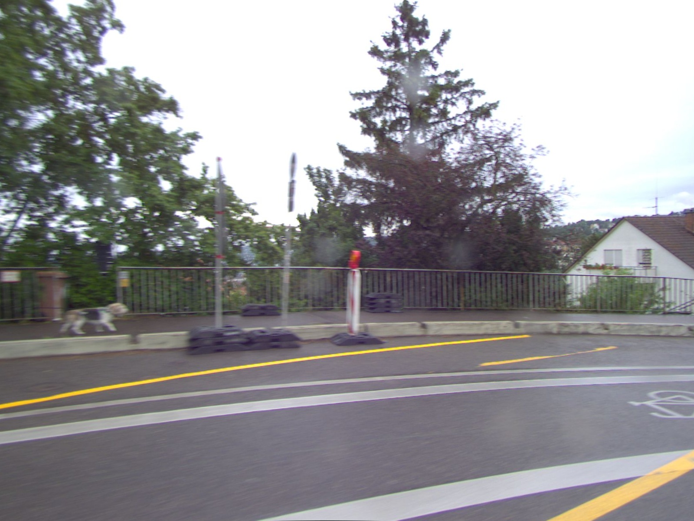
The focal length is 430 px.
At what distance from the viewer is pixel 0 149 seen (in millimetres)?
7216

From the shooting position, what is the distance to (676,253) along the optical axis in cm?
3119

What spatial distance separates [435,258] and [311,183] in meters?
6.83

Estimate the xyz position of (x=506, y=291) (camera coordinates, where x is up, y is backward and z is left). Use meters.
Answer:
(-0.85, -12.08, -4.44)

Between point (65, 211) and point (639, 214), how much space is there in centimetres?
3982

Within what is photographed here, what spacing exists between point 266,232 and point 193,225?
226cm

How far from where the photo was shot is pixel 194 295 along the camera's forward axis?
399 inches

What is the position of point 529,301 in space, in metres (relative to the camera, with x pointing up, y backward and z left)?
(-1.07, -11.91, -5.00)

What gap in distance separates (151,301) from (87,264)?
157 cm

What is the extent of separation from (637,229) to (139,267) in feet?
120

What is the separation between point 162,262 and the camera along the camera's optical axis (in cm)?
1014

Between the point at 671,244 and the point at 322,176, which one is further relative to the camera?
the point at 671,244

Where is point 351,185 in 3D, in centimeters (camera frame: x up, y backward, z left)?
(226, -1336, -12)

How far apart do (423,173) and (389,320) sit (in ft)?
19.5

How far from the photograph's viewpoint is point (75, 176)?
36.3 ft

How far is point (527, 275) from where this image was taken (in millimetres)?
11548

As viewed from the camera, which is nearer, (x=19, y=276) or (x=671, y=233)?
(x=19, y=276)

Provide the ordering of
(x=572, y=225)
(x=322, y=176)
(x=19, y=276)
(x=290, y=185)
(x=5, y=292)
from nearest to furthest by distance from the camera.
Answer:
(x=290, y=185) < (x=19, y=276) < (x=5, y=292) < (x=572, y=225) < (x=322, y=176)

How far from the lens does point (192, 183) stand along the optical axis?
11.4m

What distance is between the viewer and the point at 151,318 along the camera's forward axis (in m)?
8.38

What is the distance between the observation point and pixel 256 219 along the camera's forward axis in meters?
11.8

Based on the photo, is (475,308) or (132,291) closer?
(132,291)

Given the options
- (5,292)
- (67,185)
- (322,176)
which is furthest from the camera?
(322,176)
